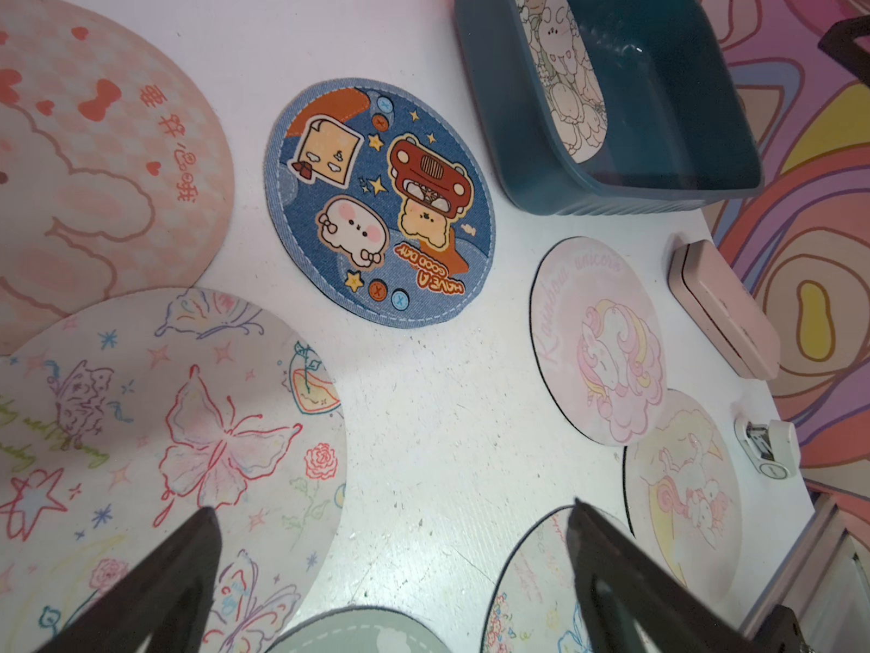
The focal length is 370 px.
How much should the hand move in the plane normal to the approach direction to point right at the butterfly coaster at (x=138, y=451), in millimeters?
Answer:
119 millimeters left and 42 millimeters down
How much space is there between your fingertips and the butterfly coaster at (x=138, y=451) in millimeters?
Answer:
142 millimeters
